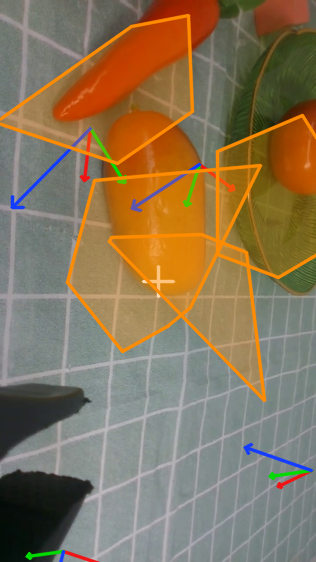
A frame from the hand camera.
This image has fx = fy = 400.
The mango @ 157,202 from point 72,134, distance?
about 6.7 cm
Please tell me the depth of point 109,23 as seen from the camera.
about 25.4 cm
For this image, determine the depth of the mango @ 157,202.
about 23.5 cm
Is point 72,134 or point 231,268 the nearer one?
point 72,134
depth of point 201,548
about 39.0 cm
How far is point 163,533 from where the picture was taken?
about 34.4 cm
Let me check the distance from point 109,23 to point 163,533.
about 39.1 cm
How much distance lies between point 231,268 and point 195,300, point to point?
about 6.2 cm
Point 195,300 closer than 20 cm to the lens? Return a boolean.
false
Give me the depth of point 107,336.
about 27.8 cm
